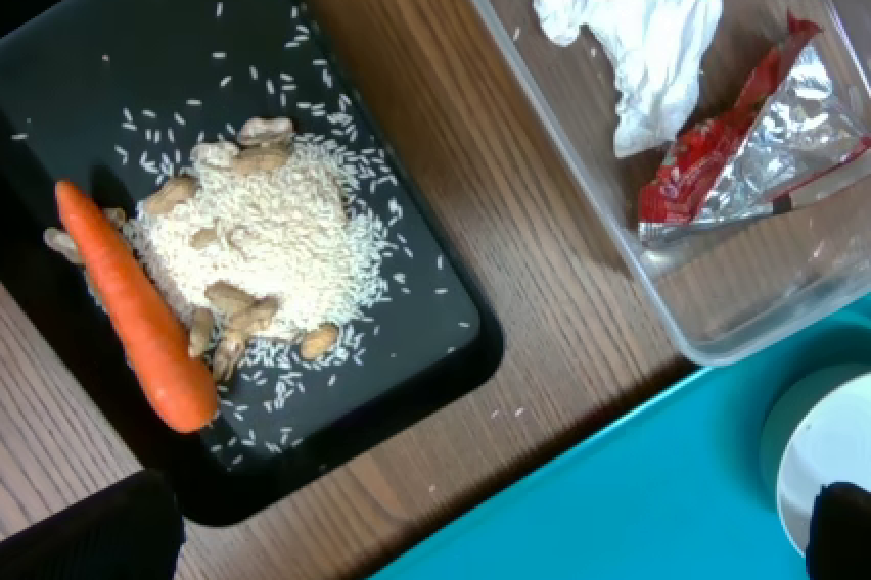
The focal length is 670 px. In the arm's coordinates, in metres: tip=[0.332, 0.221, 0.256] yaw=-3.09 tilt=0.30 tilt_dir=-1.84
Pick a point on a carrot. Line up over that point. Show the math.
Carrot: pixel (174, 374)
Spot straight below the gripper: (448, 251)
Gap right in the picture ≈ -0.134 m
Gap up in the picture ≈ -0.056 m
Picture right, in the arm's axes = (cos(yaw), sin(yaw)) = (cos(-3.09), sin(-3.09)) = (-0.999, -0.052)
Picture up, in the arm's axes = (-sin(yaw), cos(yaw)) = (0.052, -0.999)
Move = gap right × picture right + gap up × picture up = -0.134 × (-0.999, -0.052) + (-0.056) × (0.052, -0.999) = (0.131, 0.063) m
Goal = tip + move = (0.332, 0.221) + (0.131, 0.063) = (0.463, 0.284) m
Length of the move = √(0.131² + 0.063²) = 0.145 m
Lined up before the move (within 0.02 m)? 0.145 ≥ 0.02, so no
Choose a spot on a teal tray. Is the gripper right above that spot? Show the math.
Teal tray: pixel (628, 546)
Spot straight below the gripper: (448, 251)
Gap right in the picture ≈ 0.105 m
Gap up in the picture ≈ -0.176 m
Picture right, in the arm's axes = (cos(yaw), sin(yaw)) = (cos(-3.09), sin(-3.09)) = (-0.999, -0.052)
Picture up, in the arm's axes = (-sin(yaw), cos(yaw)) = (0.052, -0.999)
Move = gap right × picture right + gap up × picture up = 0.105 × (-0.999, -0.052) + (-0.176) × (0.052, -0.999) = (-0.114, 0.170) m
Goal = tip + move = (0.332, 0.221) + (-0.114, 0.170) = (0.218, 0.391) m
Length of the move = √((-0.114)² + 0.170²) = 0.205 m
Lined up (within 0.02 m)? 0.205 ≥ 0.02, so no
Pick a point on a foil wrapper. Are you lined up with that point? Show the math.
Foil wrapper: pixel (769, 158)
Spot straight below the gripper: (448, 251)
Gap right in the picture ≈ 0.151 m
Gap up in the picture ≈ 0.050 m
Picture right, in the arm's axes = (cos(yaw), sin(yaw)) = (cos(-3.09), sin(-3.09)) = (-0.999, -0.052)
Picture up, in the arm's axes = (-sin(yaw), cos(yaw)) = (0.052, -0.999)
Move = gap right × picture right + gap up × picture up = 0.151 × (-0.999, -0.052) + 0.050 × (0.052, -0.999) = (-0.148, -0.058) m
Goal = tip + move = (0.332, 0.221) + (-0.148, -0.058) = (0.184, 0.163) m
Length of the move = √((-0.148)² + (-0.058)²) = 0.159 m
Lined up (within 0.02 m)? 0.159 ≥ 0.02, so no
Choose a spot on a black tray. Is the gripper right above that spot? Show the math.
Black tray: pixel (74, 35)
Spot straight below the gripper: (448, 251)
Gap right in the picture ≈ -0.179 m
Gap up in the picture ≈ 0.105 m
Picture right, in the arm's axes = (cos(yaw), sin(yaw)) = (cos(-3.09), sin(-3.09)) = (-0.999, -0.052)
Picture up, in the arm's axes = (-sin(yaw), cos(yaw)) = (0.052, -0.999)
Move = gap right × picture right + gap up × picture up = -0.179 × (-0.999, -0.052) + 0.105 × (0.052, -0.999) = (0.184, -0.096) m
Goal = tip + move = (0.332, 0.221) + (0.184, -0.096) = (0.516, 0.125) m
Length of the move = √(0.184² + (-0.096)²) = 0.208 m
Lined up (within 0.02 m)? 0.208 ≥ 0.02, so no
